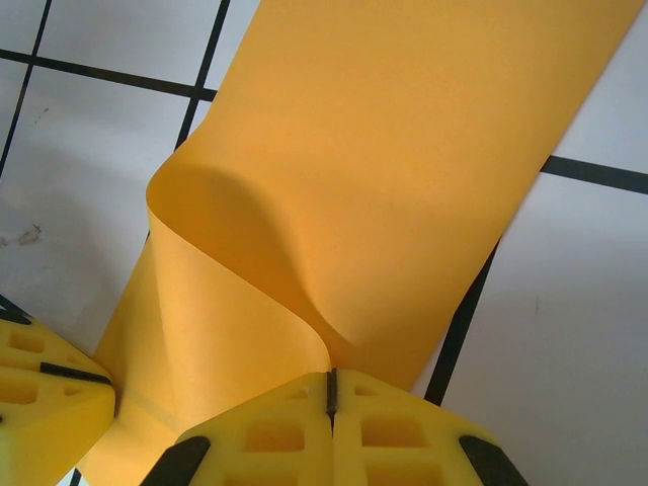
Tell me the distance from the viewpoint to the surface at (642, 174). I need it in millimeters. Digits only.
79
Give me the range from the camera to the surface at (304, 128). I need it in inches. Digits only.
4.4
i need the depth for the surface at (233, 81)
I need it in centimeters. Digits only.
12.4
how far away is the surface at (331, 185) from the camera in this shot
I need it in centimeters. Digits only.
10.5
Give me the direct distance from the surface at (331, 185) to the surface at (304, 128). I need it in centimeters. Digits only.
1.9
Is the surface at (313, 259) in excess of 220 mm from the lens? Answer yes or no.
No.
